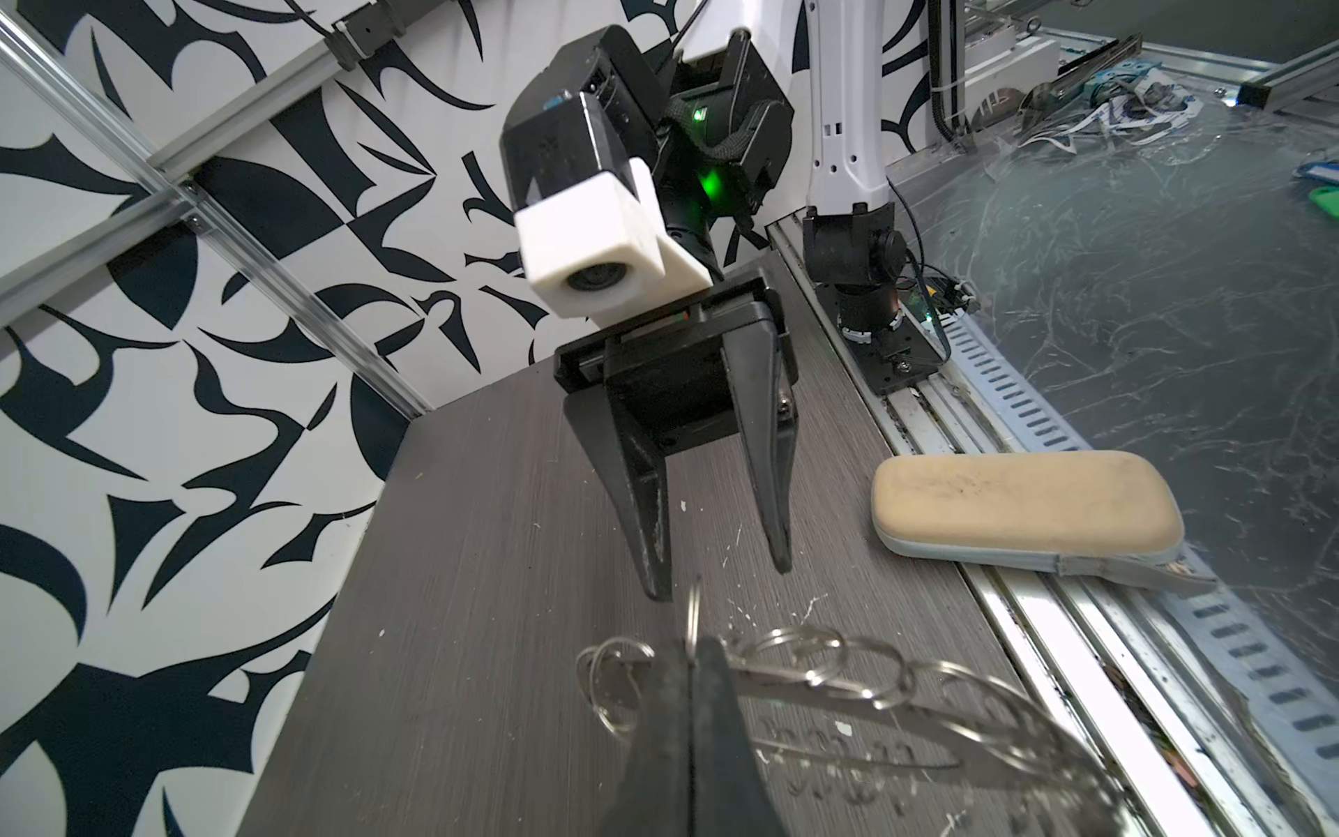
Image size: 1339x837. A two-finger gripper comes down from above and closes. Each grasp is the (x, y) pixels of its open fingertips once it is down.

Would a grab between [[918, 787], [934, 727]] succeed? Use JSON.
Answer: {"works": false, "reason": "misses"}

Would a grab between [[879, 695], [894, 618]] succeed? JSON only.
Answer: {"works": true}

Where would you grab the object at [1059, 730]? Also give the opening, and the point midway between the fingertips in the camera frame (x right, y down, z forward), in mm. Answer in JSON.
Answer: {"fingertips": [[925, 700], [939, 640]], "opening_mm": 38, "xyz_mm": [164, 169, 313]}

